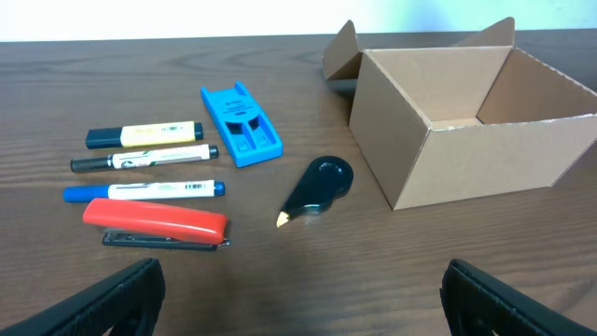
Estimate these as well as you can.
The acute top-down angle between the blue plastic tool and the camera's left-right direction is 62°.
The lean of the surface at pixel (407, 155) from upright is 2°.
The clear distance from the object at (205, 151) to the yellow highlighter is 0.7 inches.
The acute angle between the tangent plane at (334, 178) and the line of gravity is 81°.
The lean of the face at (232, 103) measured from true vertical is 87°.
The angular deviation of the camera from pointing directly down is 46°.
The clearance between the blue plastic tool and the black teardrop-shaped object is 1.4 inches.
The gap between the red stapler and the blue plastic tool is 3.1 inches.
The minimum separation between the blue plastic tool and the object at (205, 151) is 0.4 inches.
